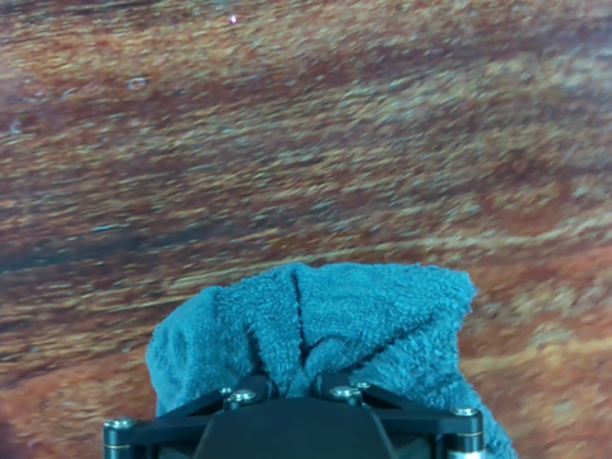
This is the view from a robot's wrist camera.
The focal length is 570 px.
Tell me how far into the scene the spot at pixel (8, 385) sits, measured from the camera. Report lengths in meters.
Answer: 0.29 m.
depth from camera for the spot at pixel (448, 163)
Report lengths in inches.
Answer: 12 in.
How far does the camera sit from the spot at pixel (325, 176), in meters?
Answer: 0.30 m.
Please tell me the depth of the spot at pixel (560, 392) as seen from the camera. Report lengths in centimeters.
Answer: 30 cm.
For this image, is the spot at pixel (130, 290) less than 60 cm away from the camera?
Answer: Yep.
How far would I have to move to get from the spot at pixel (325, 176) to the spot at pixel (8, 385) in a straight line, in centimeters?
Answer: 19 cm.
